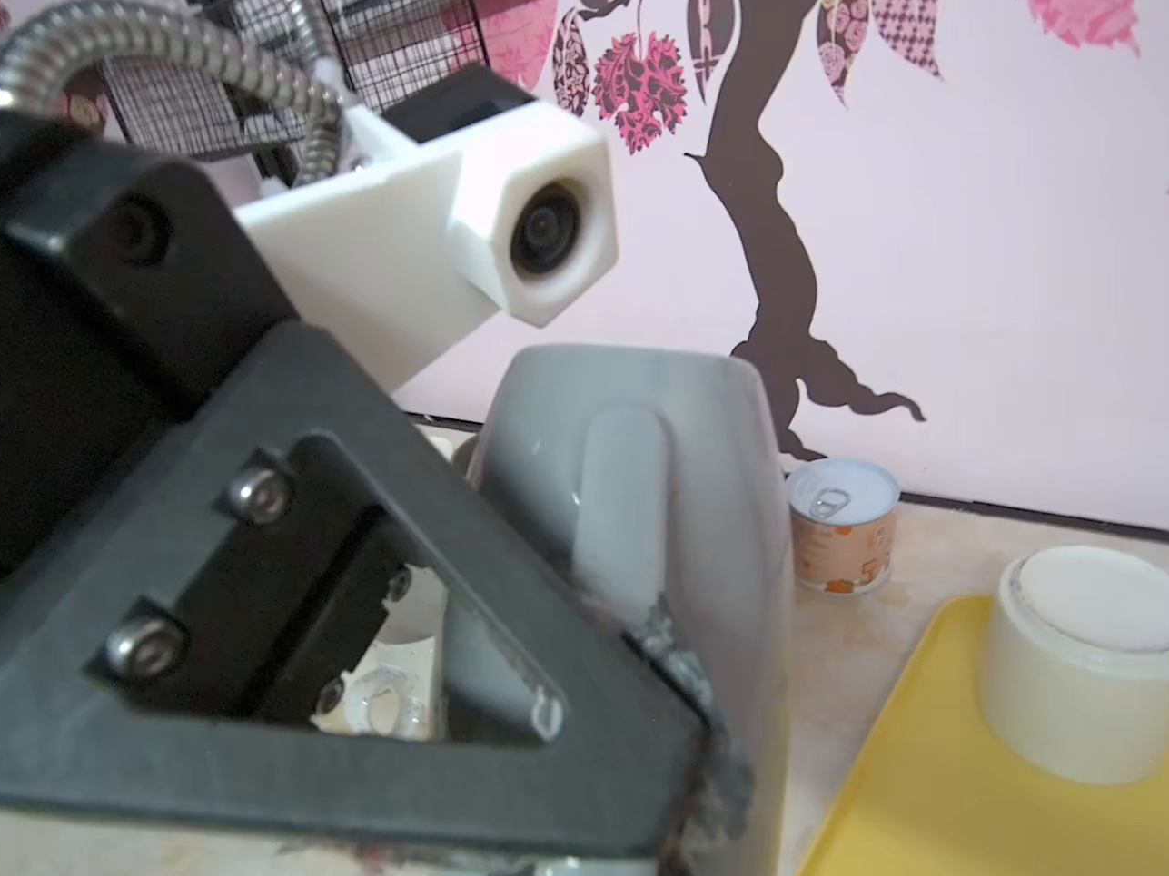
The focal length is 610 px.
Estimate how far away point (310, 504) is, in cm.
8.6
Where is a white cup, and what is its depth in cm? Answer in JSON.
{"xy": [1098, 650], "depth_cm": 26.9}
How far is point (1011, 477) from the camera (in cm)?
48.8
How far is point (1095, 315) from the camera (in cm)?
41.8
